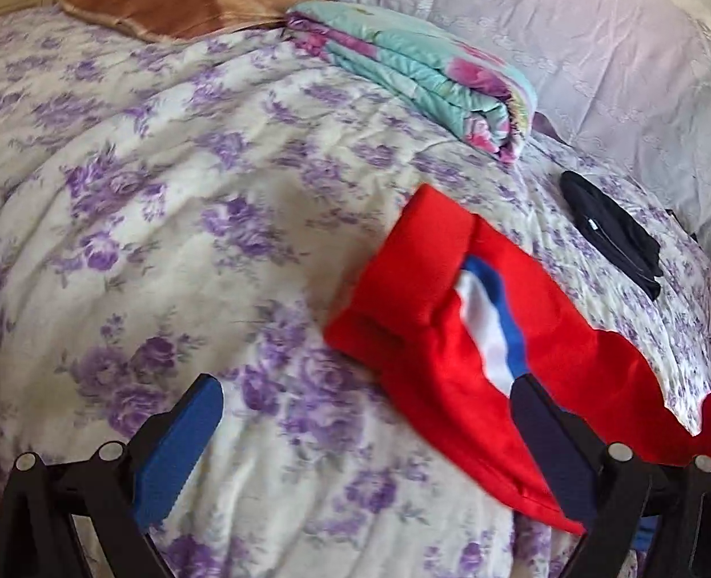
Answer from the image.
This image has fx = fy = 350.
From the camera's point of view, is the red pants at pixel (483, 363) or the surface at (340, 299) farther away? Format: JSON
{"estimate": "surface at (340, 299)"}
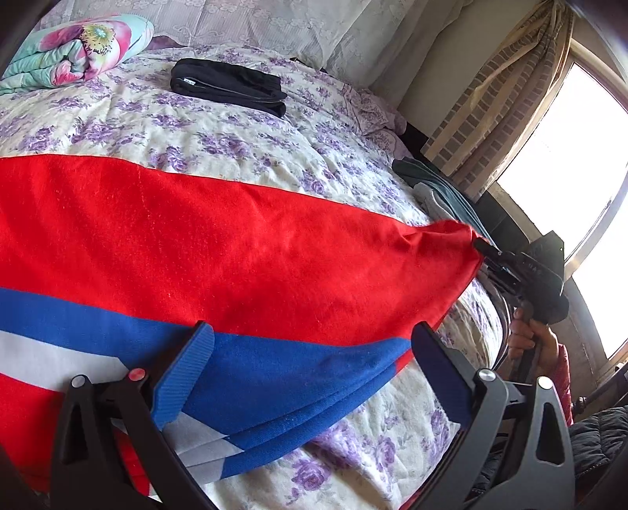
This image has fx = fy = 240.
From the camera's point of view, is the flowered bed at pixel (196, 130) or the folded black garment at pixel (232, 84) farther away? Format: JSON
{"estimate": "folded black garment"}
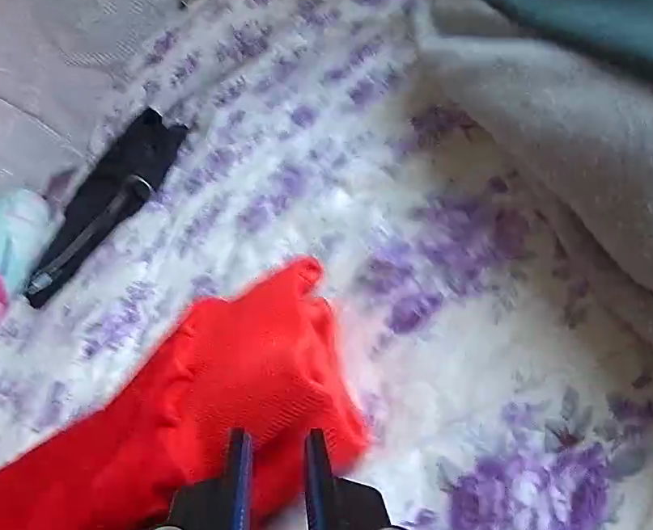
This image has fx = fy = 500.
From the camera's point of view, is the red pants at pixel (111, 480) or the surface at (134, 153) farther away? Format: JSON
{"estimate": "surface at (134, 153)"}
